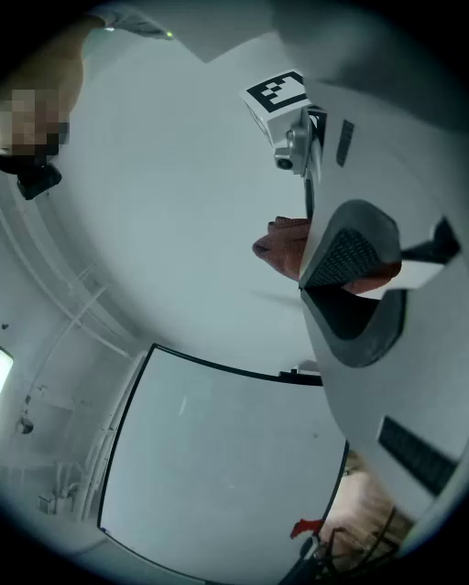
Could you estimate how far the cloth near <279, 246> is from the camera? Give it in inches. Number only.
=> 5.1
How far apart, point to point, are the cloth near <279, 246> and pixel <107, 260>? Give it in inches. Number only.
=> 65.9
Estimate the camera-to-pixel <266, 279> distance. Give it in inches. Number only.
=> 31.7
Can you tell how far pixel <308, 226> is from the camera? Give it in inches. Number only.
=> 4.7
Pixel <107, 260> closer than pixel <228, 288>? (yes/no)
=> No
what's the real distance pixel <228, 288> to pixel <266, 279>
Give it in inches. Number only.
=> 10.7
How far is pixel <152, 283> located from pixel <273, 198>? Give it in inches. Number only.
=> 46.0
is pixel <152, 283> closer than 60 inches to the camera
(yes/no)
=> Yes
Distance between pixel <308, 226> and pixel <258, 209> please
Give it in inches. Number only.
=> 20.6
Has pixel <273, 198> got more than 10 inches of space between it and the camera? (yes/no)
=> Yes
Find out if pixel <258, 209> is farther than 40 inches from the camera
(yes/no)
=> No
